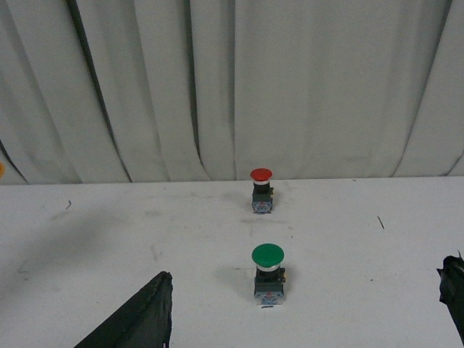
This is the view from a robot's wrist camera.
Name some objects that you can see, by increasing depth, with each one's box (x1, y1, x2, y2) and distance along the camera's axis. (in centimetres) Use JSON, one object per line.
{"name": "green push button", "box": [252, 243, 284, 268], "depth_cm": 39.1}
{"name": "red push button", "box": [250, 168, 272, 182], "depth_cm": 57.5}

